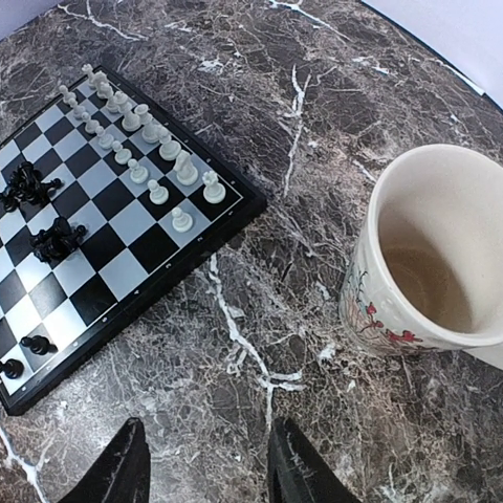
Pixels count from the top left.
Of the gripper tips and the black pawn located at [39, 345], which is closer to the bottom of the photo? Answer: The gripper tips are closer to the bottom edge than the black pawn located at [39, 345].
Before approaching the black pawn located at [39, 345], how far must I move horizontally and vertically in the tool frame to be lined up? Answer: It's 13.6 centimetres to the left and 9.3 centimetres down in the gripper's frame.
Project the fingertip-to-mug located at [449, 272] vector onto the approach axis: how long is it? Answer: Around 11.3 centimetres to go.
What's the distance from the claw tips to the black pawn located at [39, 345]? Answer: Roughly 21.6 centimetres.
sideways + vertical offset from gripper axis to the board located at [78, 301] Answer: The alignment correction needed for the board located at [78, 301] in gripper coordinates is 10.5 centimetres to the left and 6.7 centimetres down.
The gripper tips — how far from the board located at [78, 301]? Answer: Around 21.1 centimetres to the board located at [78, 301].
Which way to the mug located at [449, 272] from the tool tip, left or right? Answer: I'm going with right.
